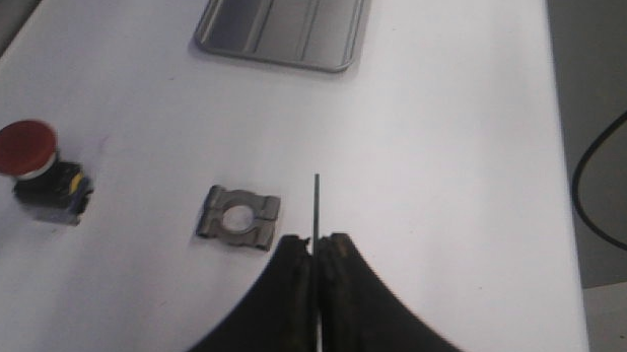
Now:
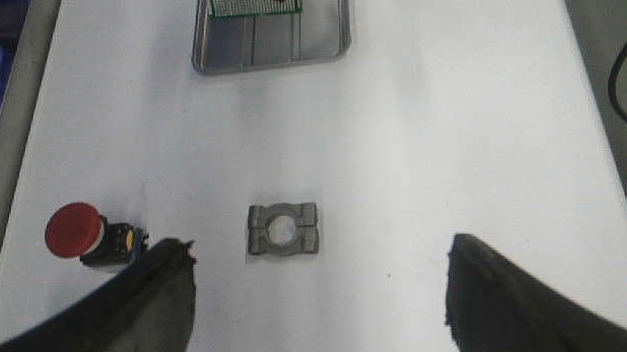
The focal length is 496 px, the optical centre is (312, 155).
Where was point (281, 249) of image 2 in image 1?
[232, 236]
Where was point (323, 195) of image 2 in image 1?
[288, 195]
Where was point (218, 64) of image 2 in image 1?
[220, 44]
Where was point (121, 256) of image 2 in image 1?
[60, 197]
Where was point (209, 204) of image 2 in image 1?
[169, 174]
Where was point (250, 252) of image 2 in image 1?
[198, 232]
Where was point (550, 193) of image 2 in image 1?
[514, 250]
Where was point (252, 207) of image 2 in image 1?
[214, 187]
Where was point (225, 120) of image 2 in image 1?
[211, 98]
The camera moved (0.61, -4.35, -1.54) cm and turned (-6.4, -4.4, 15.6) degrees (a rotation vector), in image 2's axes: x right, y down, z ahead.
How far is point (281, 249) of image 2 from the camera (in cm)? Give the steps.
Match in image 1: (232, 236)
Lens distortion: small
Without the rotation = (232, 236) rotated by (6.4, 4.4, -15.6) degrees = (288, 193)
Disparity in y = 193 - 249 = -56 px
Pixels from centre = 193 - 155 = 38 px
Depth = (focal length * move down - pixels from centre * move ahead) / disparity = (496 * (-4.35) - 38 * (-1.54)) / (-56) = (-2157.6 - (-58.52)) / (-56) = -2099.08 / (-56) = 37.5 cm
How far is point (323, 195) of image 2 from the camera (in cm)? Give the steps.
Match in image 1: (288, 195)
Lens distortion: small
Without the rotation = (288, 195) rotated by (6.4, 4.4, -15.6) degrees = (330, 140)
Disparity in y = 140 - 195 = -55 px
Pixels from centre = 140 - 155 = -15 px
Depth = (focal length * move down - pixels from centre * move ahead) / disparity = (496 * (-4.35) - (-15) * (-1.54)) / (-55) = (-2157.6 - 23.1) / (-55) = -2180.7 / (-55) = 39.6 cm
